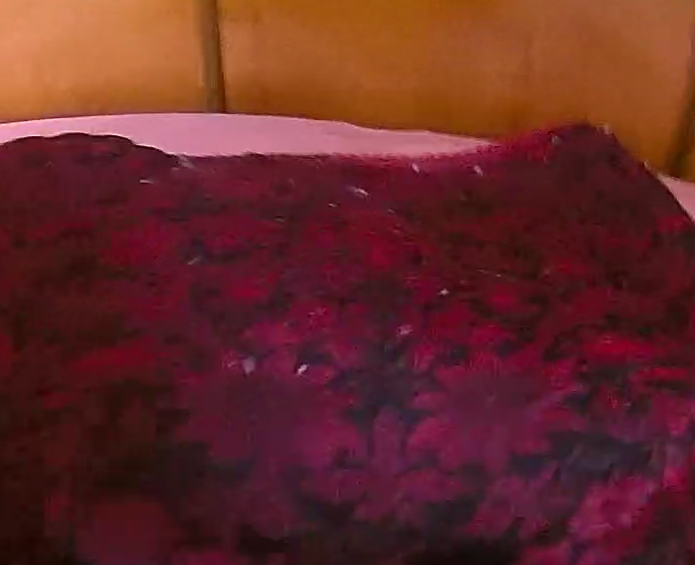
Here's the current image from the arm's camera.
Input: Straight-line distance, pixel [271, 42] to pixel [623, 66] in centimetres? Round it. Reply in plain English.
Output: The Euclidean distance from pixel [271, 42] to pixel [623, 66] measures 30 centimetres.
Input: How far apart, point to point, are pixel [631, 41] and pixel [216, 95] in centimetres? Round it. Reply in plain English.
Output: Measured in 3D, the distance from pixel [631, 41] to pixel [216, 95] is 37 centimetres.
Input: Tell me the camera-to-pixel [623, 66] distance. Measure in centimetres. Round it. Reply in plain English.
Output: In this image, the depth of pixel [623, 66] is roughly 48 centimetres.
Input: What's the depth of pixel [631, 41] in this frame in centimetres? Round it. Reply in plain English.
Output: The depth of pixel [631, 41] is 47 centimetres.
